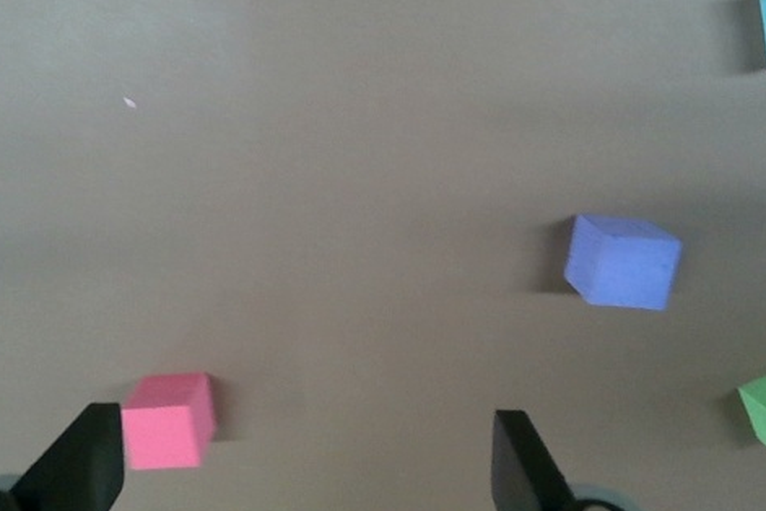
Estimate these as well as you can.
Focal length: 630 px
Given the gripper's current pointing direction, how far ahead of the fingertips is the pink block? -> Approximately 14.2 inches.
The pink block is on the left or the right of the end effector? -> Left.
